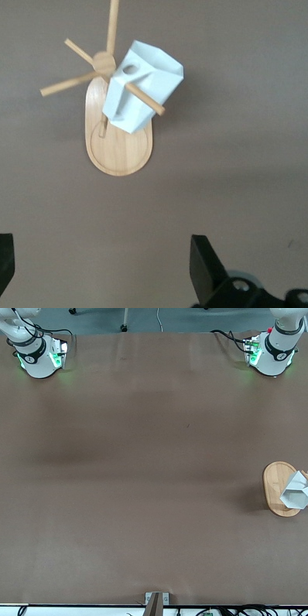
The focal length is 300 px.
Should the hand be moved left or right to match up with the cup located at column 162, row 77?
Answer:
right
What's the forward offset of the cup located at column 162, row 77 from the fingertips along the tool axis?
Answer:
217 millimetres
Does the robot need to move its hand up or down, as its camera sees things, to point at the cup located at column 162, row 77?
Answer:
up
